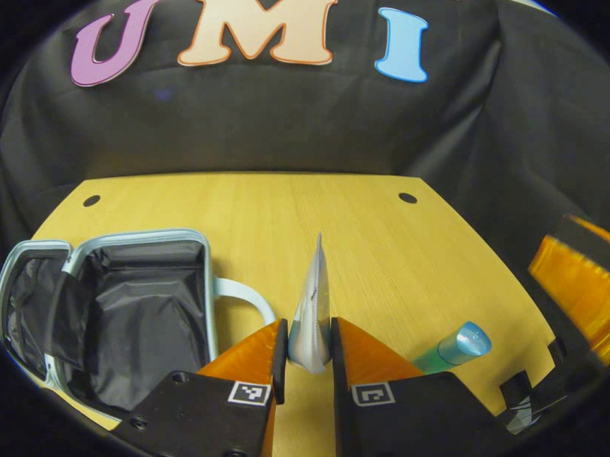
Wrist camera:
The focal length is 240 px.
<question>So which is further, point (229,354) or point (122,245)?</question>
<answer>Point (122,245).</answer>
<question>So which is further, point (207,245) or point (460,241)?</question>
<answer>Point (460,241).</answer>
<question>So which is further, point (427,332) or point (390,220)?</question>
<answer>Point (390,220).</answer>
<question>Distance of point (210,219) from the lens in centimeters?</question>
<answer>44.2 cm.</answer>
<question>Estimate the real-world distance between point (229,354) and point (210,219). I need it in centimeters.</question>
<answer>39.0 cm.</answer>
<question>What's the spatial distance between point (460,241) and point (122,245) in centimeters?</question>
<answer>64.7 cm.</answer>
